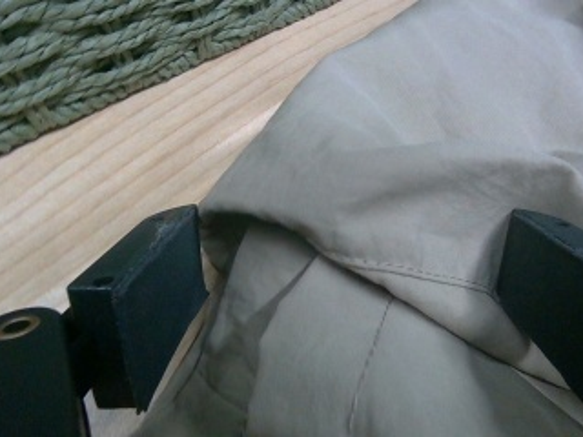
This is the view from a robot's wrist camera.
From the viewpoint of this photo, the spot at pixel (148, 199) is 0.114 m away.
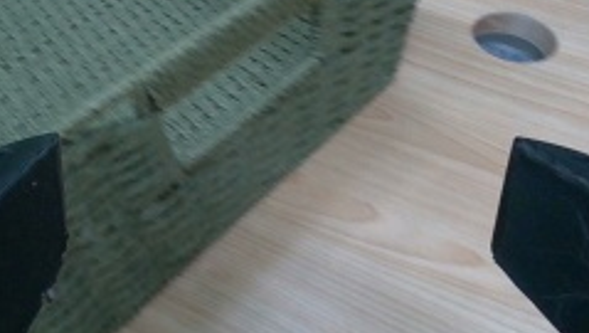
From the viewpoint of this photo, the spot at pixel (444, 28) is 0.351 m away.
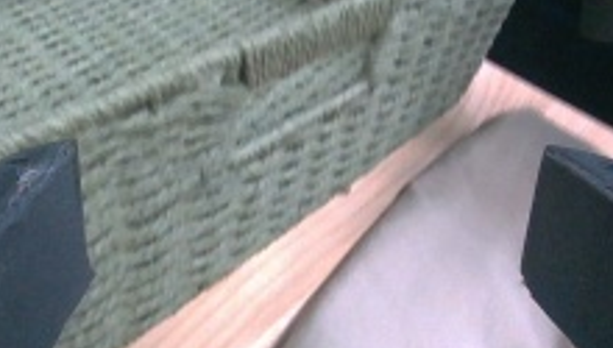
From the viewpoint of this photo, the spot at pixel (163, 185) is 0.185 m away.
